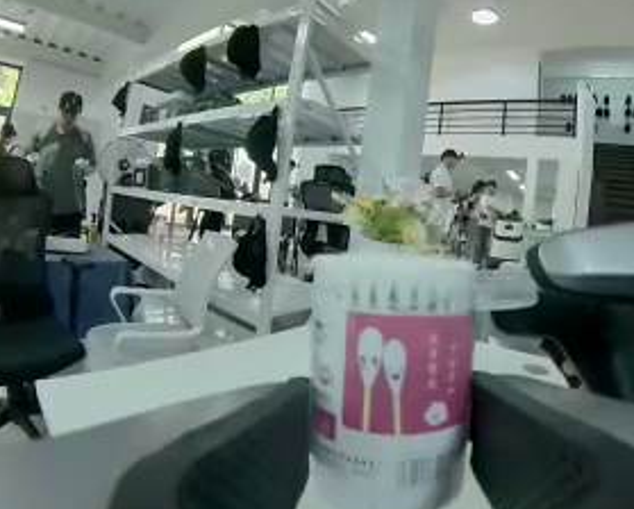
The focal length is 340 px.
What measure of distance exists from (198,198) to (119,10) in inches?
121.19

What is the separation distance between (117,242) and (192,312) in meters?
1.436

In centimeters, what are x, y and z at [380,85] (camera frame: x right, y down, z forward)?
(27.5, -77.8, 143.0)

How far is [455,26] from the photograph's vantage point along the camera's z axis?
19.956 ft

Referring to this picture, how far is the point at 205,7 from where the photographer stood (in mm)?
2626

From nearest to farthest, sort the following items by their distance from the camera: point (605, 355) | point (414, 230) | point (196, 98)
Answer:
point (605, 355), point (414, 230), point (196, 98)

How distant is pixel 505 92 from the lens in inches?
233.74

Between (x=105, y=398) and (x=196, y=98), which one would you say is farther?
(x=196, y=98)

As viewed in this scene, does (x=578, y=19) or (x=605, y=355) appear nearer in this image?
(x=605, y=355)

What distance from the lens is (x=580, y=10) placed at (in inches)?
176.51

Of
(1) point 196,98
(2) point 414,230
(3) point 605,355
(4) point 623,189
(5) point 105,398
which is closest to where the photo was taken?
(3) point 605,355

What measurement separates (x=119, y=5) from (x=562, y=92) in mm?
8036

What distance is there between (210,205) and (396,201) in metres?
1.154

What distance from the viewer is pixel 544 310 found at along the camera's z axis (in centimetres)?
15.6

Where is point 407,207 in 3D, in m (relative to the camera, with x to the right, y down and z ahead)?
(0.154, -0.078, 0.563)

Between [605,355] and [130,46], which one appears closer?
[605,355]

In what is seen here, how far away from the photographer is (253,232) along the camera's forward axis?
1260 mm

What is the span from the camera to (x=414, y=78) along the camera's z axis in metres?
1.387

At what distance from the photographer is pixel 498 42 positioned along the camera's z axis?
5734 mm

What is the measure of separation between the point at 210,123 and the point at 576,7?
7601mm

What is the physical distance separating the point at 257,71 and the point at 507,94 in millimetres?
6717

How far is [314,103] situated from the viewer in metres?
1.376

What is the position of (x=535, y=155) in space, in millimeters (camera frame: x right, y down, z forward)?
(4070, -1819, 5408)
